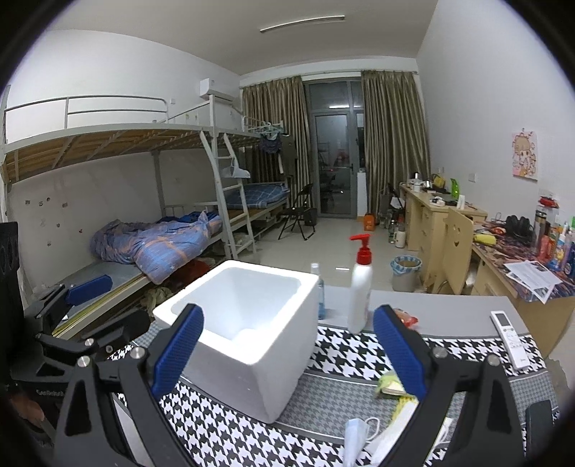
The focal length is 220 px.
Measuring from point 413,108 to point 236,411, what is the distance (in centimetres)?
405.5

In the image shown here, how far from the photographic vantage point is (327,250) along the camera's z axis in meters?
2.655

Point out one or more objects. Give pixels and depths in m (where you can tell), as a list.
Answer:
- face mask (354, 437)
- remote control (509, 340)
- white pump bottle (360, 287): 0.361 m

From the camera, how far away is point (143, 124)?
108.7cm

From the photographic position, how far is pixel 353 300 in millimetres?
374

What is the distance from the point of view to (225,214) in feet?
6.148

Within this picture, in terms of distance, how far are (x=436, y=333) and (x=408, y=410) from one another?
215 millimetres

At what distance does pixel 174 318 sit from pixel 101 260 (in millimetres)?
2021

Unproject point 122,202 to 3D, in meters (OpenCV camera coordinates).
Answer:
(-1.753, -0.450, 1.817)

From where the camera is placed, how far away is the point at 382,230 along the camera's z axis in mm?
3185

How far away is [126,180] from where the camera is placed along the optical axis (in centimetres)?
182.6

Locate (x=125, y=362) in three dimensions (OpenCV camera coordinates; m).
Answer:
(-0.061, 0.045, 0.057)

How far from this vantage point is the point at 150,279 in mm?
1257

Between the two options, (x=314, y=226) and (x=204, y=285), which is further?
(x=314, y=226)

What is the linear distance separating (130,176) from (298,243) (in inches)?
88.88

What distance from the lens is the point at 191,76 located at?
2330mm

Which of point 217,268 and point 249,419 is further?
point 217,268

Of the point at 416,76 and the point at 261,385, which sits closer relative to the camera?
the point at 261,385
